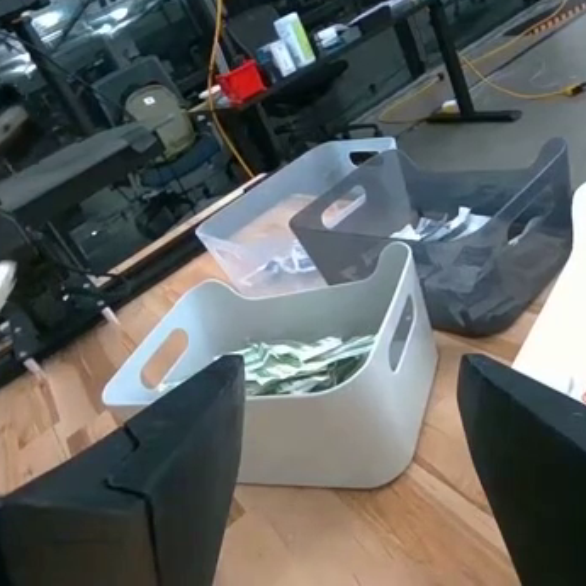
- the dark bin @ (x=488, y=270) left-right offset from the gripper axis: 11.2 cm to the right
- the dark bin @ (x=488, y=270) approach-axis distance ahead of gripper: 25.8 cm
- the white bin @ (x=333, y=439) ahead of fingertips along the gripper's axis: 14.7 cm
- vertical gripper jog to the white bin @ (x=333, y=439) in wrist frame: 12.4 cm down
